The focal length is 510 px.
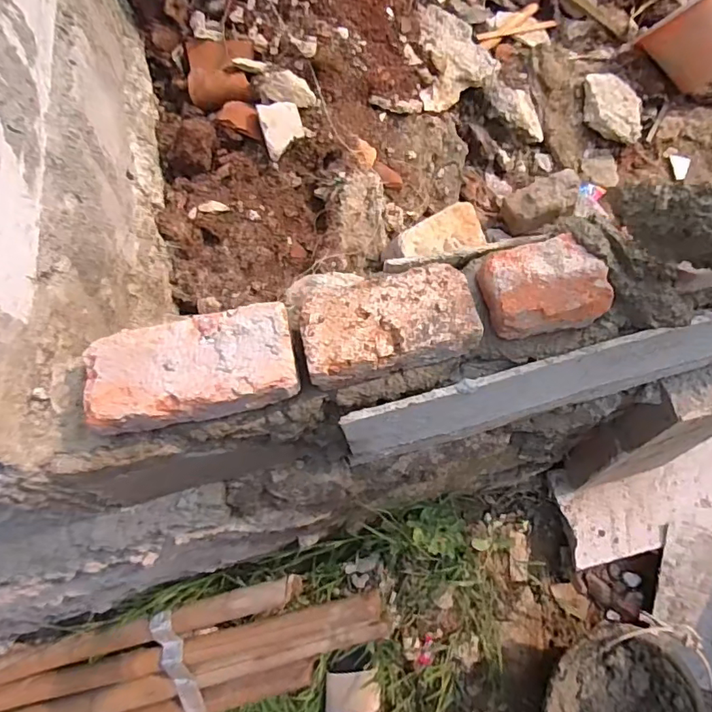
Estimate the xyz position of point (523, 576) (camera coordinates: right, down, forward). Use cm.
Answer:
(36.0, 46.8, 109.6)

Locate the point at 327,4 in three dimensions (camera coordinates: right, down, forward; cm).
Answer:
(-5.4, -67.5, 94.3)

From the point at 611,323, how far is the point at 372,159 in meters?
0.677

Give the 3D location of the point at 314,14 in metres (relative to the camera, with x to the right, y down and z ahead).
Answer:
(-0.078, -0.656, 0.944)

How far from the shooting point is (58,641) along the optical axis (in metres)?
1.099

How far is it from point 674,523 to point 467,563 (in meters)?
0.427

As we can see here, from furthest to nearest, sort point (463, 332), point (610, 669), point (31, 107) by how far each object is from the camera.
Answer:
point (610, 669)
point (31, 107)
point (463, 332)

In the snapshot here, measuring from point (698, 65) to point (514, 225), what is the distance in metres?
0.675

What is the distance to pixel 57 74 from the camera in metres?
0.668

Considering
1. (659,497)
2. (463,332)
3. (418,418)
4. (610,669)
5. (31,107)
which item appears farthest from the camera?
(659,497)

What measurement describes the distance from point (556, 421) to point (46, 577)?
660 mm

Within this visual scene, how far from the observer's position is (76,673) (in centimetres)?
109.2

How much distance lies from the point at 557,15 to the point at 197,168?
1125mm

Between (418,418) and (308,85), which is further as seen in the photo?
(308,85)

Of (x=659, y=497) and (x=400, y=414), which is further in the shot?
(x=659, y=497)

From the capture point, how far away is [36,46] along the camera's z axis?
2.095 feet

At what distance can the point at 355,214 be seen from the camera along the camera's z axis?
95.7cm

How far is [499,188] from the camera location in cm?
120.2

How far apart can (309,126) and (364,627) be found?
3.224 ft

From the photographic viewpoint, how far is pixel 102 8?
896 mm

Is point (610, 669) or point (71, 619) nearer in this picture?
point (610, 669)

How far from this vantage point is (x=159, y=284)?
79.6 centimetres

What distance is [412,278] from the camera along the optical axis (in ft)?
1.509
